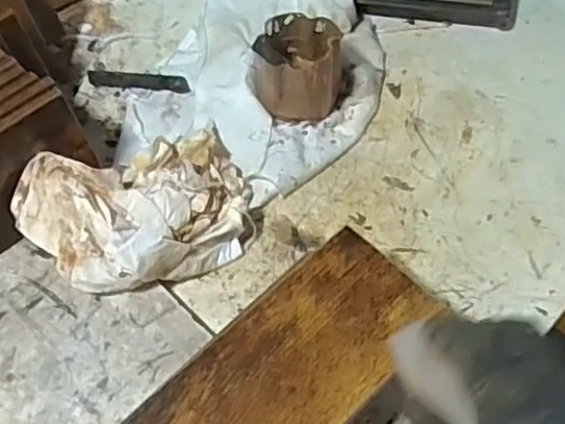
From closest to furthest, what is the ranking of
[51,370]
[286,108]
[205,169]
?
[51,370], [205,169], [286,108]

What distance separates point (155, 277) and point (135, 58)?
0.839 feet

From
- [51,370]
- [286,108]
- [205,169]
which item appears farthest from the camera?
[286,108]

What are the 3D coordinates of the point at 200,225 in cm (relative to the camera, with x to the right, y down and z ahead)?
(-5.9, 1.0, 46.9)

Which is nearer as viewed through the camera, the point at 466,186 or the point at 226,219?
the point at 226,219

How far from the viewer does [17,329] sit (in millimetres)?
456

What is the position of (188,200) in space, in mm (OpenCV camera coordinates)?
(-67, -8, 464)

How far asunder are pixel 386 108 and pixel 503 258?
6.69 inches

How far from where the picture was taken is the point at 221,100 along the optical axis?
22.10 inches

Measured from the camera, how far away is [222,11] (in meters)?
0.627

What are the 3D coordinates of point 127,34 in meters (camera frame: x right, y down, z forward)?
(-0.153, -0.174, 0.640)

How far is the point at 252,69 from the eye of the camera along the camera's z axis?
556 millimetres

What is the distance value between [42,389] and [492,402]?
0.290 meters

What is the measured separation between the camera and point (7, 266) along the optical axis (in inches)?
19.06

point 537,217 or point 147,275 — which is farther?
point 537,217

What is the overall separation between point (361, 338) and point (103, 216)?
0.624ft

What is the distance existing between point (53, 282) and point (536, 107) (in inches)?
16.67

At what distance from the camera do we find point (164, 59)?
2.015ft

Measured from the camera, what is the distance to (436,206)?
1.691ft

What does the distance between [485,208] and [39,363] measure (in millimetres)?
349

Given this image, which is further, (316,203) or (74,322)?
(316,203)

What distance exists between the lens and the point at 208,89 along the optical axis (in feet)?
1.873

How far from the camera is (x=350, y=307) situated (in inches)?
15.20
